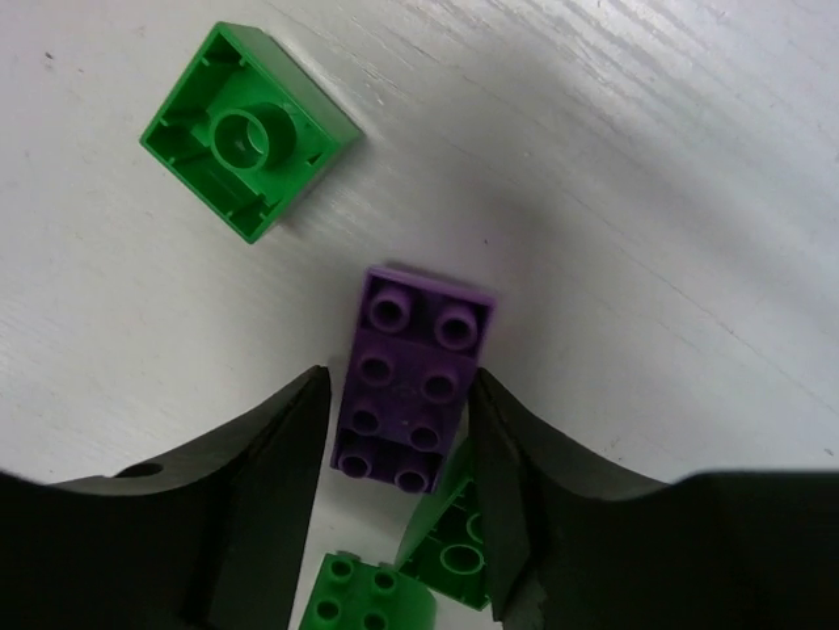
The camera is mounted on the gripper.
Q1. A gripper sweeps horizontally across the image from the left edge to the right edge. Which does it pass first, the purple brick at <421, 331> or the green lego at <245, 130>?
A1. the green lego

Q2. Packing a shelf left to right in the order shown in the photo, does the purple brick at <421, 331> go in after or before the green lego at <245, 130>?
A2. after

